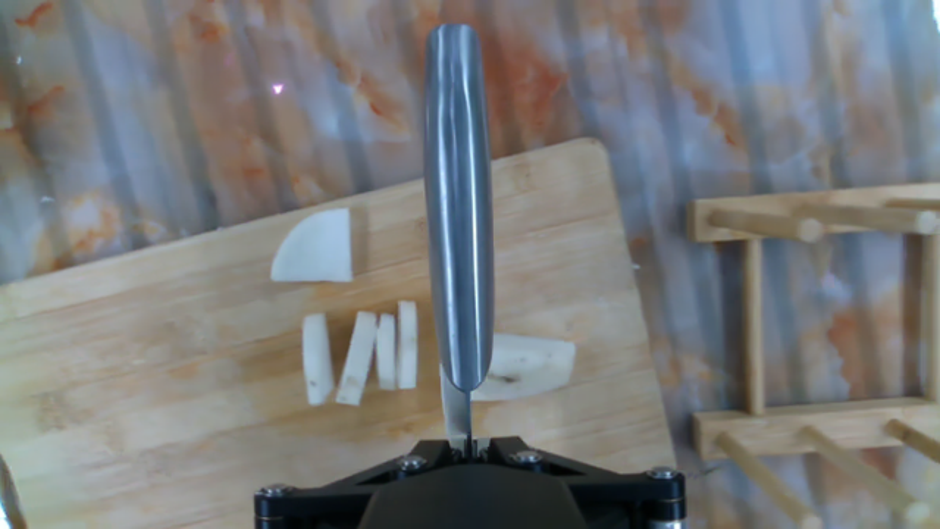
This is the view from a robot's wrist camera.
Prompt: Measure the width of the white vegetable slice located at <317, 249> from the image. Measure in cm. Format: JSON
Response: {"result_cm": 3.3}

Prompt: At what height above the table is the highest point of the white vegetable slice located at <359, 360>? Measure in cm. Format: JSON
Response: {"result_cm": 5.4}

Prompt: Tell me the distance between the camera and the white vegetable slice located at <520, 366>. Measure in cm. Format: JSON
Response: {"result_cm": 30.6}

